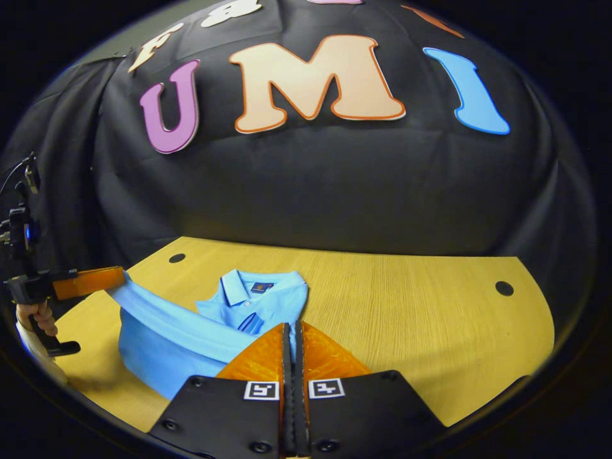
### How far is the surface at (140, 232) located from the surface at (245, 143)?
60.7 cm.

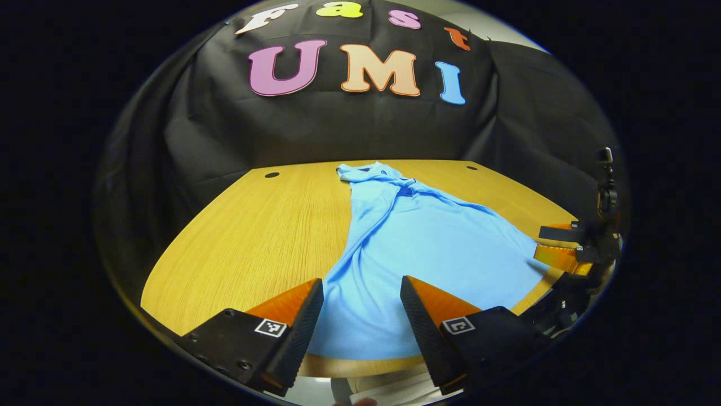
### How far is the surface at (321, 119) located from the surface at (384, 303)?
68.9 cm.

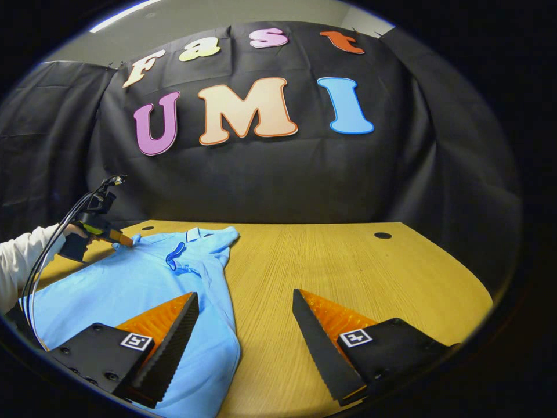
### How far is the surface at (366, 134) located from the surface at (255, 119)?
39.9 cm.

